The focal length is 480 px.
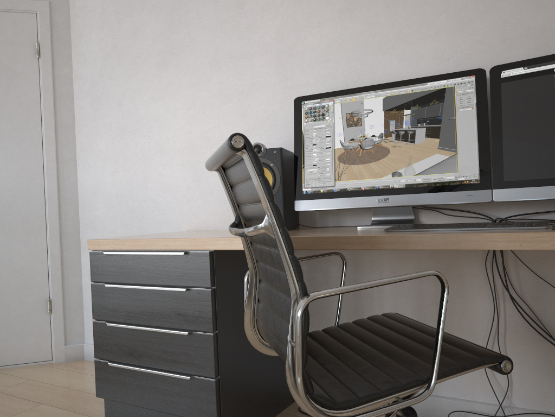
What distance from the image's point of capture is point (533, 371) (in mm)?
1673

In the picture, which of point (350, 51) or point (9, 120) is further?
point (9, 120)

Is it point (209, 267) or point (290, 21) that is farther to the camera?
point (290, 21)

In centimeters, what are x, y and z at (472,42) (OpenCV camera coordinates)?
(71, -60, 175)

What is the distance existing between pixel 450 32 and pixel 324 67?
51 cm

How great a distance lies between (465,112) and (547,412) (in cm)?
107

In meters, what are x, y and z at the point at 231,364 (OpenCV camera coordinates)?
(-0.16, 0.55, 1.70)

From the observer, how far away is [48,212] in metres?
2.83

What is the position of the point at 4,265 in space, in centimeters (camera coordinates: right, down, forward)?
(-158, 33, 277)

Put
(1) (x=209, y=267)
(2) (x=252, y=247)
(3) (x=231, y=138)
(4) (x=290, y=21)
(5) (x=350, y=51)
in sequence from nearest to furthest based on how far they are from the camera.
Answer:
1. (3) (x=231, y=138)
2. (2) (x=252, y=247)
3. (1) (x=209, y=267)
4. (5) (x=350, y=51)
5. (4) (x=290, y=21)

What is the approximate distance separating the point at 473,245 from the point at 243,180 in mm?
597

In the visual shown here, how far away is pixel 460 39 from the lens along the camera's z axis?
1771mm

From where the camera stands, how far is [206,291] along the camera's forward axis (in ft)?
5.38

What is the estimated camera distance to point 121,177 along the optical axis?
106 inches

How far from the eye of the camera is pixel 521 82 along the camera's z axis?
5.17 feet

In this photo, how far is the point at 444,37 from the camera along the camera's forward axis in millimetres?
1798

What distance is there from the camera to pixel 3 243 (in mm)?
2774

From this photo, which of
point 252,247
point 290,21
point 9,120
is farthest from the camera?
point 9,120

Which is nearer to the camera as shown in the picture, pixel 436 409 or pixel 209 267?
pixel 209 267

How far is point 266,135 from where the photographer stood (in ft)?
7.23

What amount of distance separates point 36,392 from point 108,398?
0.69 meters

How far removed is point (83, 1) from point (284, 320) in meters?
2.52

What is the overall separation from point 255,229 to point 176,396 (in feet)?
3.17
